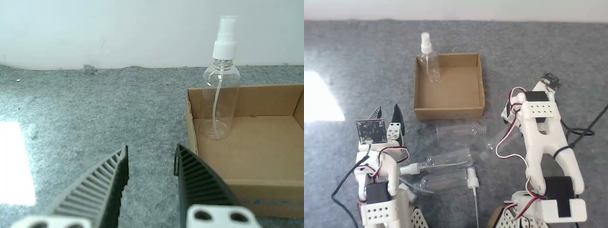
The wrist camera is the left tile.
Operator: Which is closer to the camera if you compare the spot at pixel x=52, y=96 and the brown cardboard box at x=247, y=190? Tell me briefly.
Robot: The brown cardboard box at x=247, y=190 is closer.
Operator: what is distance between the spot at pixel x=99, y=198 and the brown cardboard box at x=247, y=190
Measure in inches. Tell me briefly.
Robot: About 6.3 inches.
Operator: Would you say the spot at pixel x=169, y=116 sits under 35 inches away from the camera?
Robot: Yes.
